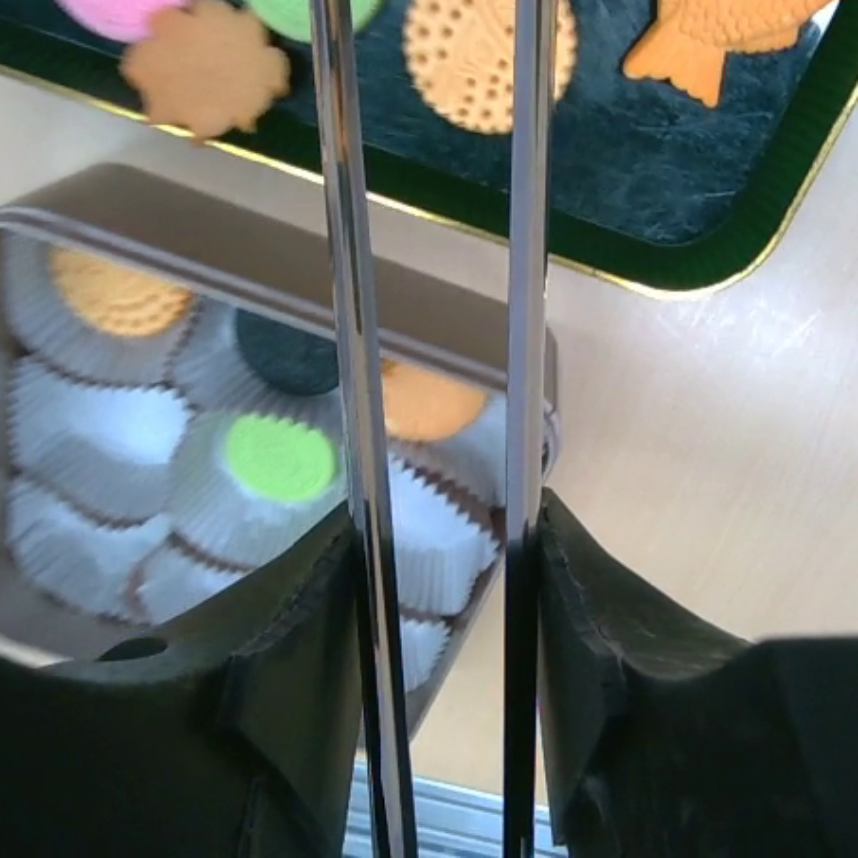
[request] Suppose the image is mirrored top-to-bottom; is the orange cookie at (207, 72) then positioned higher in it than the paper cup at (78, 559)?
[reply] no
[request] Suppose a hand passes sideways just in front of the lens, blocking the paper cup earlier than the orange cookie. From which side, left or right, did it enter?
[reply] left
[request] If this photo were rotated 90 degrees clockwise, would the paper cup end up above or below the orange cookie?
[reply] above
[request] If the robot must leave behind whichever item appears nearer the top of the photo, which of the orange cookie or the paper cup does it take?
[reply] the paper cup
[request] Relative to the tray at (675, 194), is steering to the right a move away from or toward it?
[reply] toward
